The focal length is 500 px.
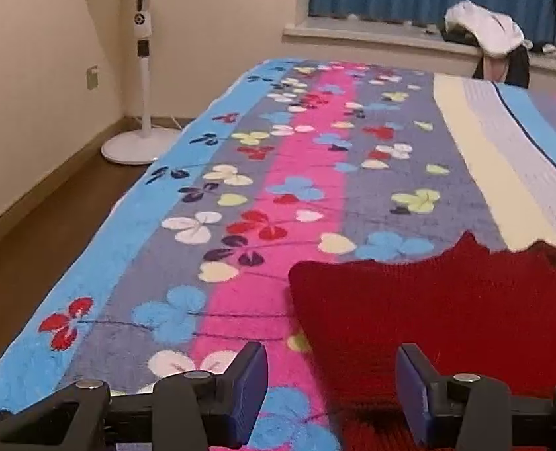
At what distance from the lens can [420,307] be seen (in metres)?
0.41

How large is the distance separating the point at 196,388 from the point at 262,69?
1334mm

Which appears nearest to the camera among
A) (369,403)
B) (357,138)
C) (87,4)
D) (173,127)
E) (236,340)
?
(369,403)

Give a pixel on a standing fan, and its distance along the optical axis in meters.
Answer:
(138, 10), 1.774 meters

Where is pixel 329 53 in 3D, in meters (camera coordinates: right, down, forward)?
(0.209, -0.738, 2.013)

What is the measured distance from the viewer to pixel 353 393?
319mm

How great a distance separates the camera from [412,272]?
18.12 inches

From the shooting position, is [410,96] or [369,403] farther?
[410,96]

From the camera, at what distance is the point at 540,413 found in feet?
0.28

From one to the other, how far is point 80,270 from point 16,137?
1236mm

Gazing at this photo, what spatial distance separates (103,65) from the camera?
1941 millimetres

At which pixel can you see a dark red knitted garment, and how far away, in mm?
[515,316], 406 mm

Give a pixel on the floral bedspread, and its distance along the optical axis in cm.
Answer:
(283,190), 66.0 cm

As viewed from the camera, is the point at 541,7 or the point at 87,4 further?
the point at 541,7

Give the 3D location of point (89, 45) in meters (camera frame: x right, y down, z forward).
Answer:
(-0.781, -0.725, 1.809)

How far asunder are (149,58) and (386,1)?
1.28m

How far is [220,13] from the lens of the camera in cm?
193.4

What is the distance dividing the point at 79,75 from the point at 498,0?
210.9 cm

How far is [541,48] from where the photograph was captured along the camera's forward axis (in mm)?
2023

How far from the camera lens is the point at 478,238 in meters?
0.56
